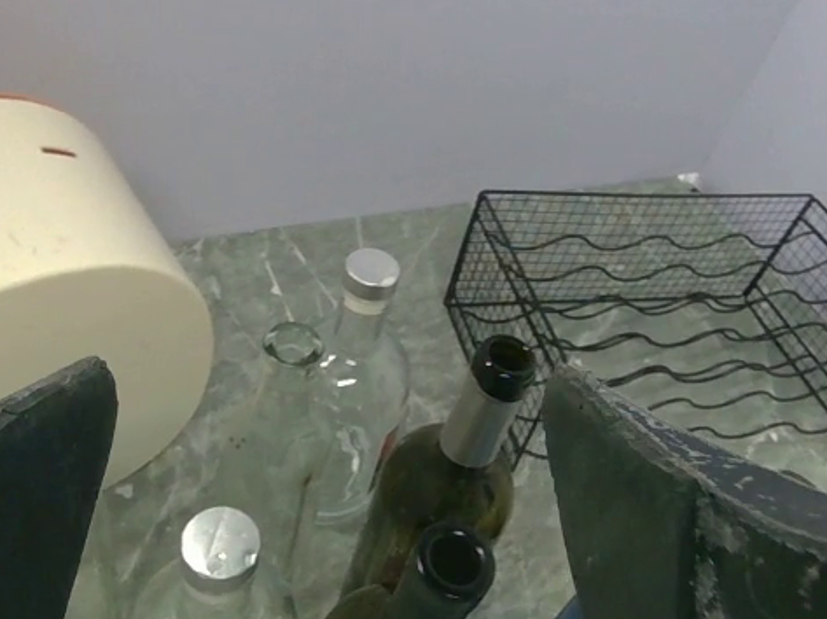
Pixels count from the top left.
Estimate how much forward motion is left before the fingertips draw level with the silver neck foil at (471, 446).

The silver neck foil at (471, 446) is 8.8 centimeters ahead.

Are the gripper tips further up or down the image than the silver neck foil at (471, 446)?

The gripper tips are further up in the image.

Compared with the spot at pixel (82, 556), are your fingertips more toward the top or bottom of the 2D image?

The fingertips are nearer the top of the 2D image than the spot at pixel (82, 556).

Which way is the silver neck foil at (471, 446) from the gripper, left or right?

Right, as far as I can tell.

